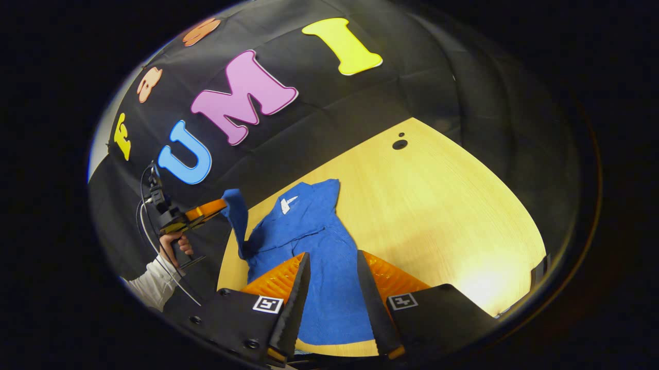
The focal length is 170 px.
(1) At which pixel can you see the pale wooden bench, and how far away, in cm?
Solution: (437, 205), 29.7cm
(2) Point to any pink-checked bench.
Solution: The camera can't see the pink-checked bench from here.
(3) small white tag visible? Write 1 for yes and 0 for no.
Solution: 1
